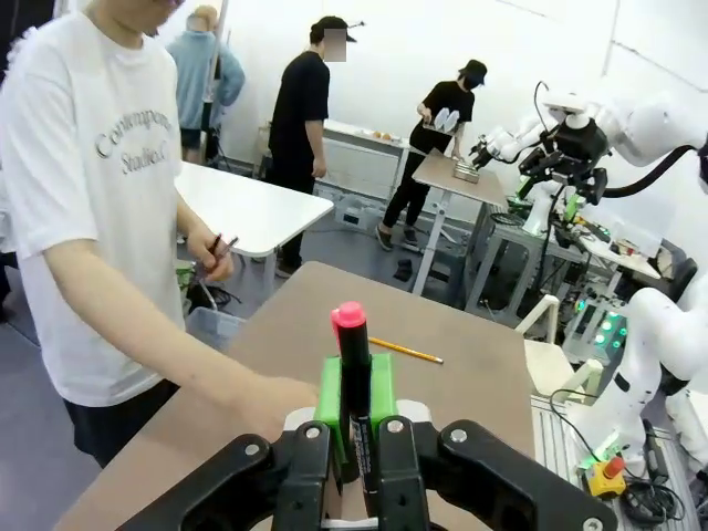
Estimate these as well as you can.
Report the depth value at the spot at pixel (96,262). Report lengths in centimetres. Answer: 39.6 centimetres or so.
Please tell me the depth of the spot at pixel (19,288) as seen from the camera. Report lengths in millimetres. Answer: About 1970 millimetres from the camera.
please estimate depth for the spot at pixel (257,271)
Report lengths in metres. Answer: That's 2.890 metres.
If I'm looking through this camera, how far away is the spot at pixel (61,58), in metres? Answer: Maybe 0.337 metres.
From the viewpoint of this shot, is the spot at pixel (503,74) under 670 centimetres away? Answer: yes
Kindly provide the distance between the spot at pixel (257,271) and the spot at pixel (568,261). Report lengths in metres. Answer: roughly 2.200 metres
